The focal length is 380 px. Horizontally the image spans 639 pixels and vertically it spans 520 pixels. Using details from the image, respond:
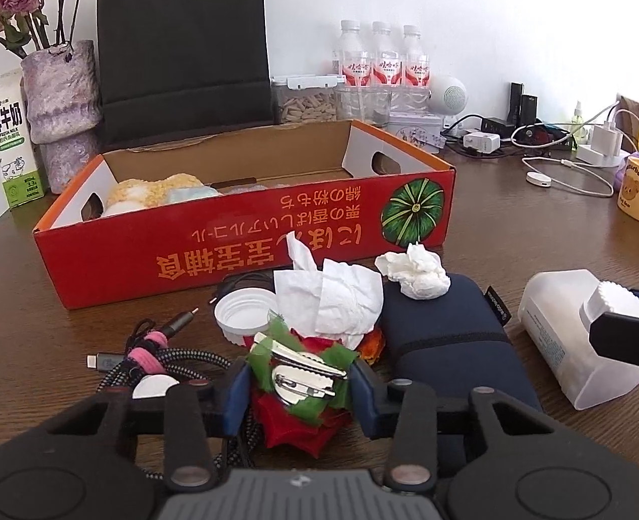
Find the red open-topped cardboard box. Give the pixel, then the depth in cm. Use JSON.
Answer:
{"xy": [245, 218], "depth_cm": 25.1}

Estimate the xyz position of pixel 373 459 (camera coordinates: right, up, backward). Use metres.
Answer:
(0.026, -0.091, -0.154)

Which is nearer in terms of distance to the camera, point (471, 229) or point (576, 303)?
point (576, 303)

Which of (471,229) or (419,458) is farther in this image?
(471,229)

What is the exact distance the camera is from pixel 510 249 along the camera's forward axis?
319mm

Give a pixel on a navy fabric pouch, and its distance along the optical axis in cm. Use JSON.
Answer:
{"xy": [450, 339], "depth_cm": 18.1}

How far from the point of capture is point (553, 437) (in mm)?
63

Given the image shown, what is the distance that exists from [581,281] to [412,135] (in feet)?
1.444

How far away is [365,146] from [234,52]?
241mm

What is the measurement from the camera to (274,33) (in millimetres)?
570

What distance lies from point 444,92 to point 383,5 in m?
0.203

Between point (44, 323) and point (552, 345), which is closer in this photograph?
point (552, 345)

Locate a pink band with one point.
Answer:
(151,362)

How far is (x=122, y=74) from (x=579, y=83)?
3.484ft

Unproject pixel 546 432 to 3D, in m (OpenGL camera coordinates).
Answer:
(0.054, -0.040, -0.070)

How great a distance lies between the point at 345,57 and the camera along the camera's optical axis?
0.579 m

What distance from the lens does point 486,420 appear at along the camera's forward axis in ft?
0.253

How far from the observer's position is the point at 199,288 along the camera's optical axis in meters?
0.271

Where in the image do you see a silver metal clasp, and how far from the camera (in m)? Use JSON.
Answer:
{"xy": [305, 380], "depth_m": 0.137}

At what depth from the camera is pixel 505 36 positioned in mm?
659

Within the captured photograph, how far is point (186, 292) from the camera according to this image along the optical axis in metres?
0.266
